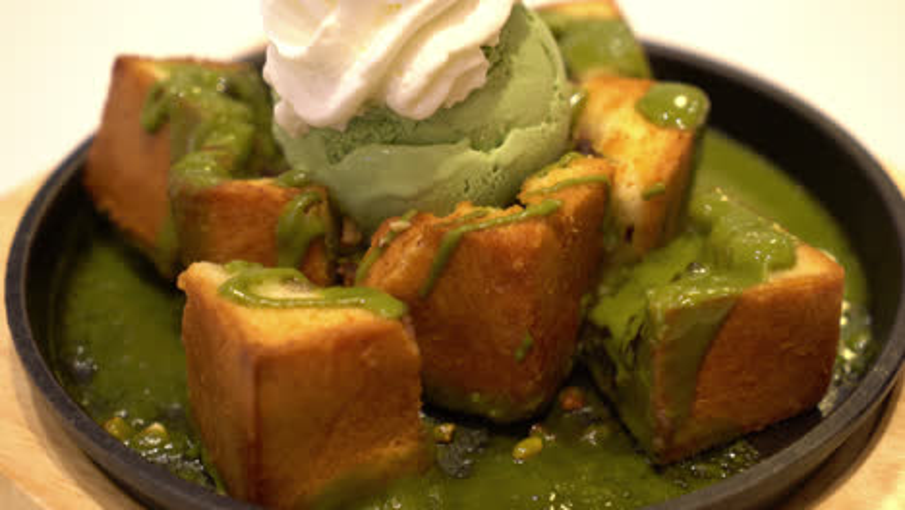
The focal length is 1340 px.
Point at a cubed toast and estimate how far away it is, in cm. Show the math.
Location: (499, 294)
Opposite edges: (432, 400), (588, 159)
Size in pixels = sqrt((588 - 432)**2 + (400 - 159)**2) = 287 px
Physical size ~ 5.3 cm
Distance = focal length * physical size / size in pixels = 1340 * 5.3 / 287 = 24.7 cm
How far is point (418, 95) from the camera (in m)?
0.250
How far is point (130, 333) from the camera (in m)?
0.281
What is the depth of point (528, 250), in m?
0.238
